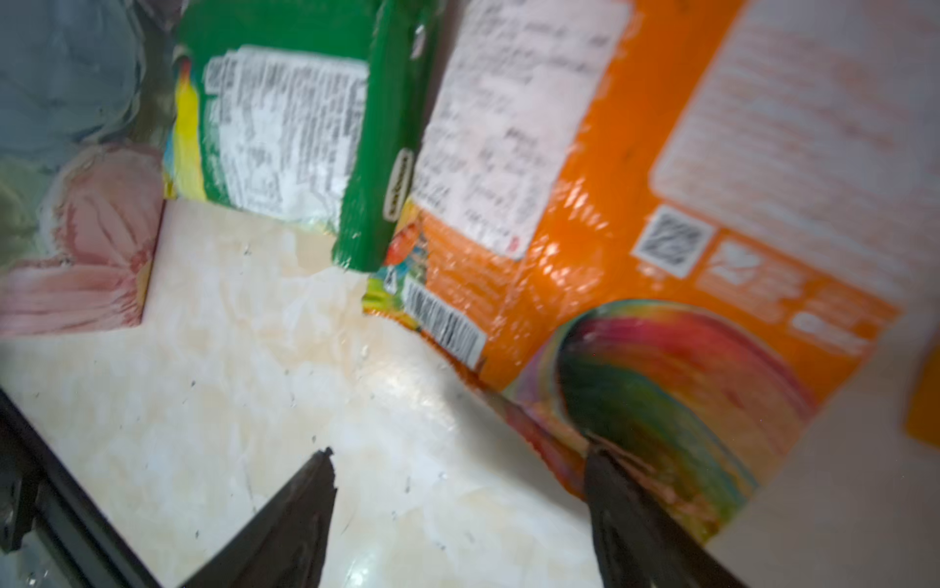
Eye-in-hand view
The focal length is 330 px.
Input: If I poke the orange packet at pixel column 635, row 255 on its left side, will it slide toward the centre of the photo?
Output: No
Input: If the image is revealed gradually from the bottom up, which of the dark green packet at pixel column 376, row 128 or the orange packet at pixel column 635, row 255 appears first?
Output: The orange packet
Input: In standard pixel coordinates, does the orange packet at pixel column 635, row 255 have a smaller x-coordinate than the dark green packet at pixel column 376, row 128?
Output: No
